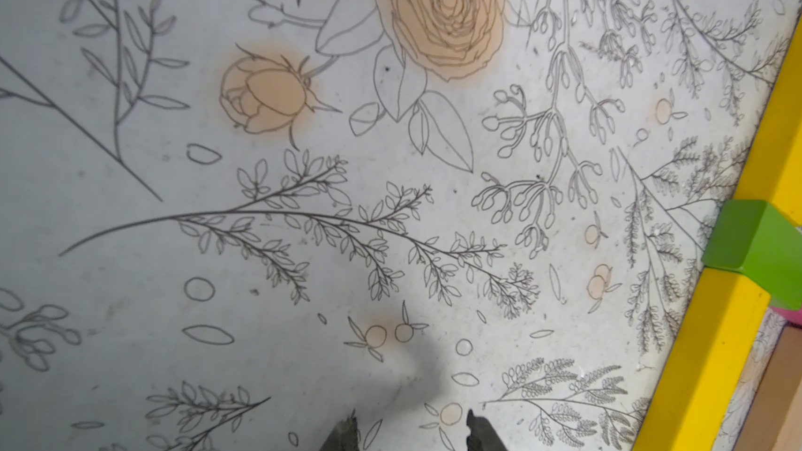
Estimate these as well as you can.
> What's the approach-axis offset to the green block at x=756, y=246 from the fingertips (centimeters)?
Estimated 5.8 cm.
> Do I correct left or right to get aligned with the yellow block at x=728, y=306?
From what I can see, right.
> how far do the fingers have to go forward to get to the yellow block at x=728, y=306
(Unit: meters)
Estimated 0.048 m.
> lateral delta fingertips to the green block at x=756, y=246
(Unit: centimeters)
My estimate is 15.0 cm to the right.
